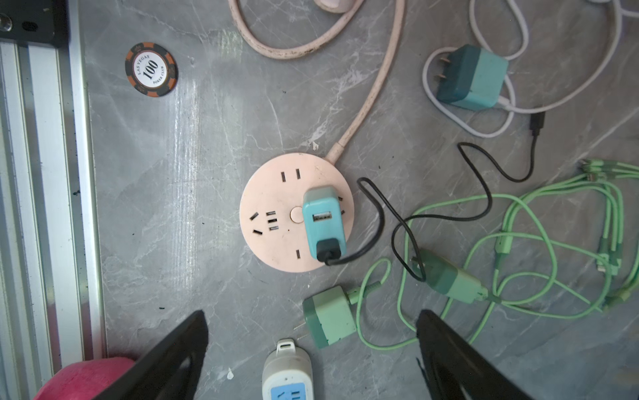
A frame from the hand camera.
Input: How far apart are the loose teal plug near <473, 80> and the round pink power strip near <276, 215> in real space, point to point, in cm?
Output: 20.2 cm
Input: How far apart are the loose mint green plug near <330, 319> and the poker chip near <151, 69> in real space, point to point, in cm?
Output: 26.3 cm
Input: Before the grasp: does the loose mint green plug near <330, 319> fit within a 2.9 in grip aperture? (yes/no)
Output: yes
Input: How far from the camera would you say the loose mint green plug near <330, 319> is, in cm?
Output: 21.8 cm
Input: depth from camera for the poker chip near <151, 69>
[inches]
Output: 7.4 in
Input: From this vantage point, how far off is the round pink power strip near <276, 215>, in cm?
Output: 19.3 cm
